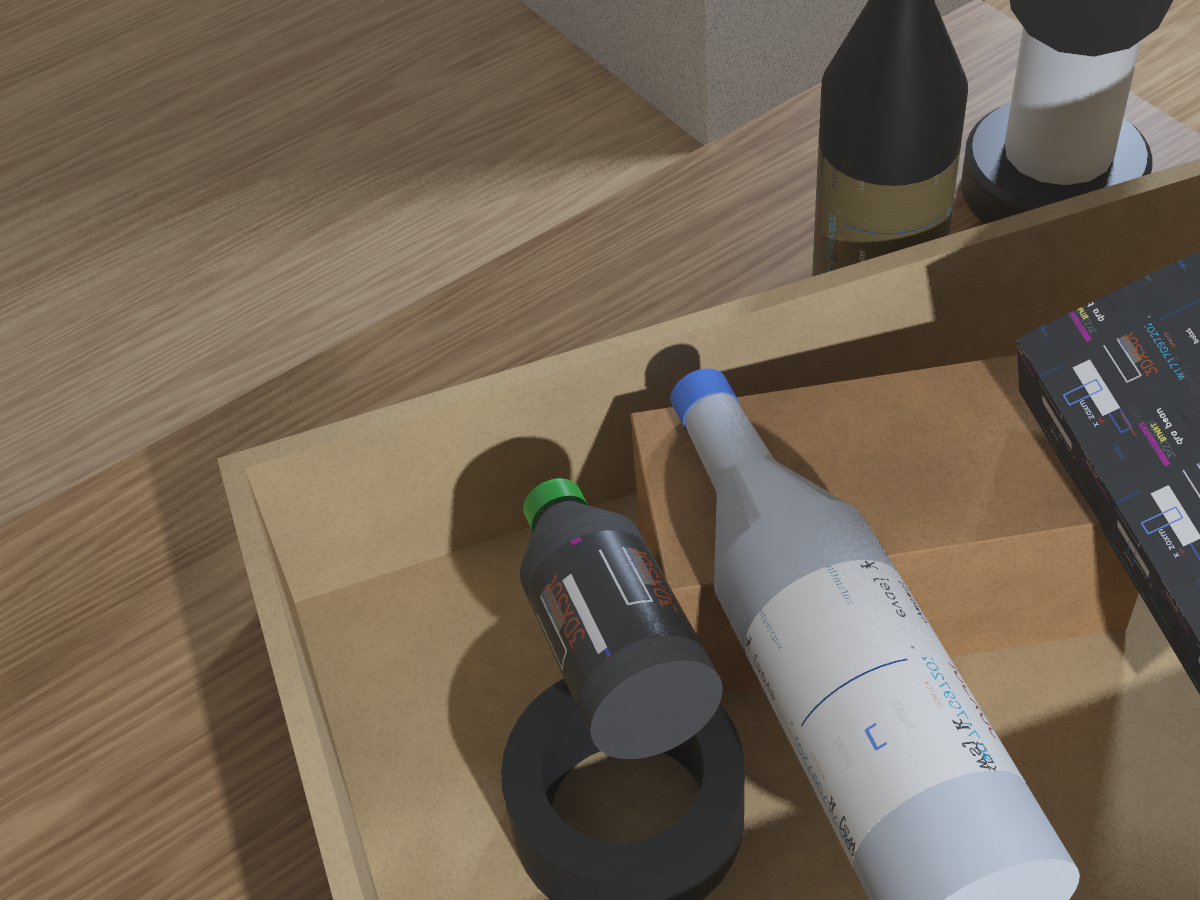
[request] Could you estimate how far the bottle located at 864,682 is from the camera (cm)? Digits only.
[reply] 64.5
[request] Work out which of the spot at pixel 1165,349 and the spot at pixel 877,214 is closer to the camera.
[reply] spot at pixel 1165,349
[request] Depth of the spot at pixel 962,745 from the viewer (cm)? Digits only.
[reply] 62.3
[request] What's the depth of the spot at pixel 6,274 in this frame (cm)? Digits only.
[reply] 225.4
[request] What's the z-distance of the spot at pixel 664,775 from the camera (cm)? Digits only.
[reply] 80.0
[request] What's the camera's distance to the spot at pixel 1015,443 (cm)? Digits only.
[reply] 79.3
